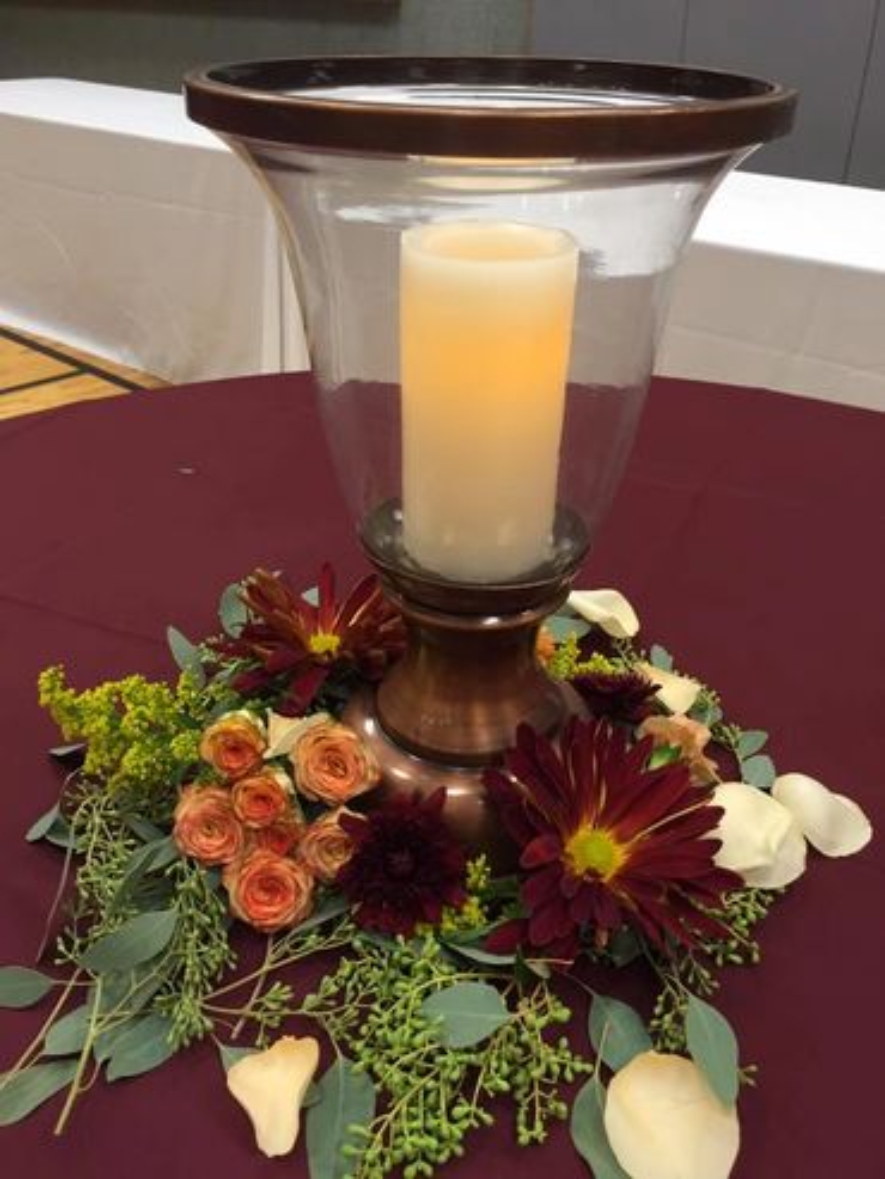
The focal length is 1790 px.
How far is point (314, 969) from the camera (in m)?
0.75
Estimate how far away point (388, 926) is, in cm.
73.8
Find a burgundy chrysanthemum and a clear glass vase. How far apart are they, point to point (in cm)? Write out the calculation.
Burgundy chrysanthemum: pixel (608, 840), depth ≈ 73.7 cm
Clear glass vase: pixel (481, 331), depth ≈ 69.6 cm
Gap across the image ≈ 21.1 cm
Depth gap = 73.7 − 69.6 = 4.1 cm
Straight-line distance = √(gap across the image² + depth gap²) = √(21.1² + 4.1²) = 21.5 cm
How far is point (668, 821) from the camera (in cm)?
74.0
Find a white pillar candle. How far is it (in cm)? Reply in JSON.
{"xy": [481, 391], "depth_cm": 70.8}
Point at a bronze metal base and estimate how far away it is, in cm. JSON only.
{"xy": [462, 697], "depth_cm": 78.9}
